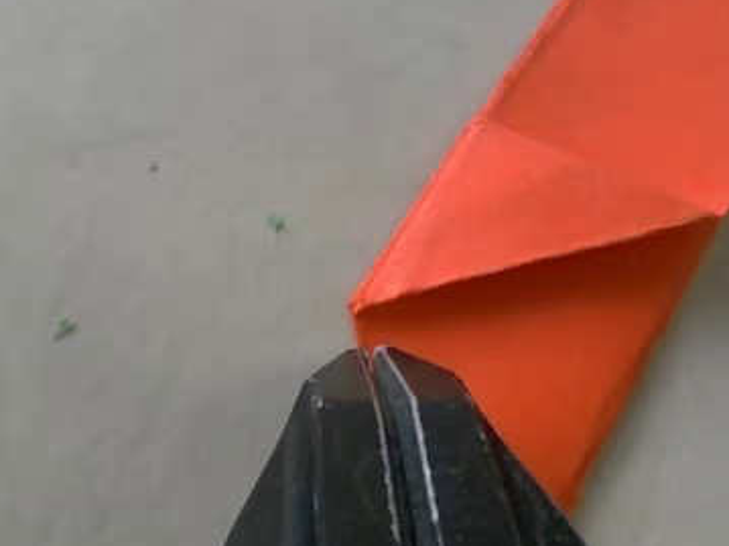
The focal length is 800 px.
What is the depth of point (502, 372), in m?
0.103
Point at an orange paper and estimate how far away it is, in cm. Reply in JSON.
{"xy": [533, 275], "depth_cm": 10.7}
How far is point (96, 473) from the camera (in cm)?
9.8
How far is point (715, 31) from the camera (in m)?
0.121
